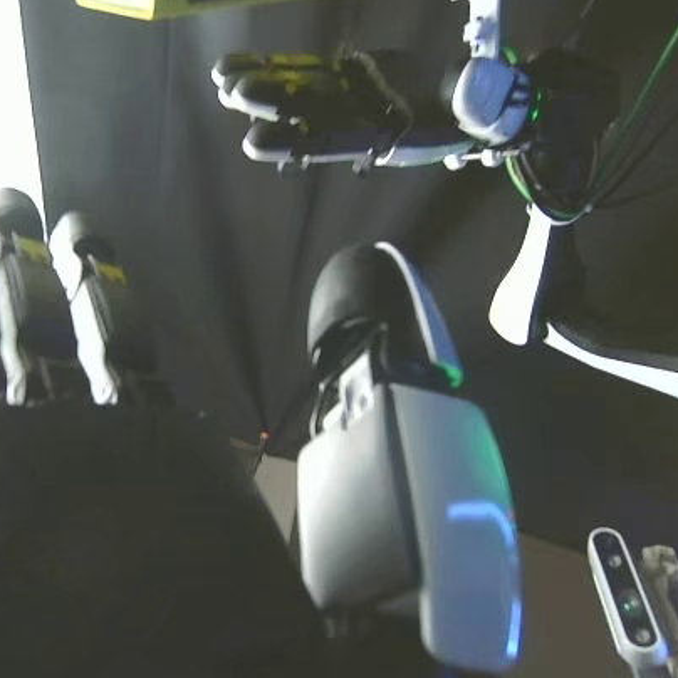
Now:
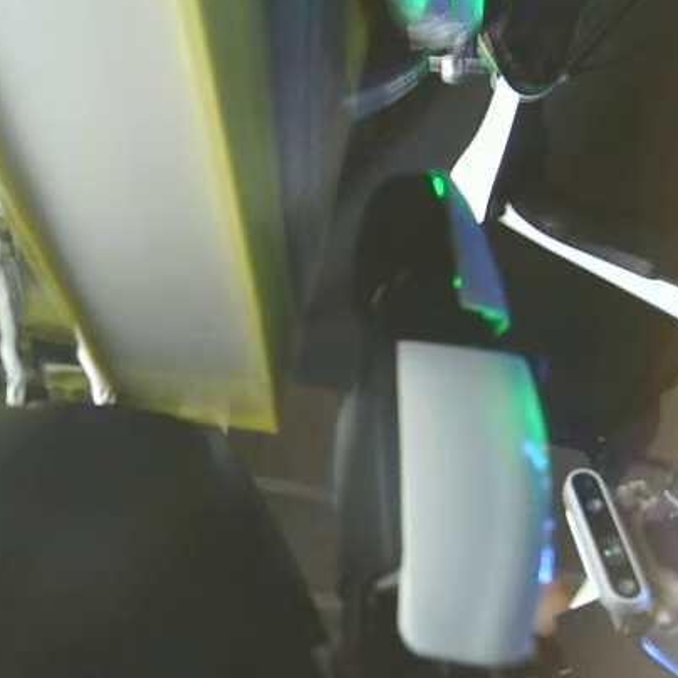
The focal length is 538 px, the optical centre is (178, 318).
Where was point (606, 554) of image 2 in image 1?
[625, 607]
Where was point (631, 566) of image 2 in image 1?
[648, 617]
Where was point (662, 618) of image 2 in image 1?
out of view
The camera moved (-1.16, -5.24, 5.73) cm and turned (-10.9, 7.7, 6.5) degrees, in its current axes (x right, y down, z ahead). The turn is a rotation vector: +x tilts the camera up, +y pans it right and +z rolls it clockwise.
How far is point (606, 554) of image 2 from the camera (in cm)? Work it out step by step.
Same point in image 1: (625, 607)
Lens distortion: too large to triangulate
Depth ≈ 27.6 cm
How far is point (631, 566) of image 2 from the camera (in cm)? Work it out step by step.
Same point in image 1: (648, 617)
Lens distortion: too large to triangulate
Depth ≈ 26.9 cm
